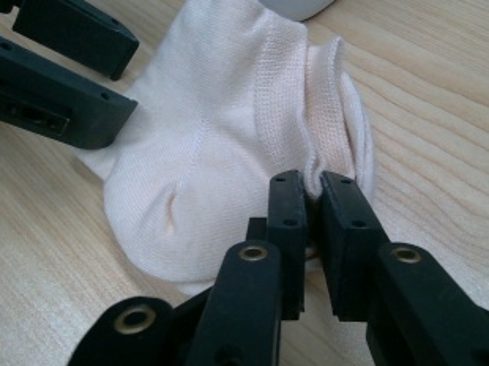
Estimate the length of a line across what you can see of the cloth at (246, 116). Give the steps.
Real size: about 8.3 cm
Endpoints: (105, 195), (342, 63)
Size in the image = sqrt((342 - 105)^2 + (195 - 63)^2) = 271 px
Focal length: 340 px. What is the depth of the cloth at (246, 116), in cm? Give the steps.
Distance = focal length * real size / size in the image = 340 * 8.3 / 271 = 10.4 cm
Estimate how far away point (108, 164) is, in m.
0.113
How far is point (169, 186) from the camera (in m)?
0.099
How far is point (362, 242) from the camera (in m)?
0.070
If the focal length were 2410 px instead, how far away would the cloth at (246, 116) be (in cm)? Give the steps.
Distance = focal length * real size / size in the image = 2410 * 8.3 / 271 = 73.8 cm
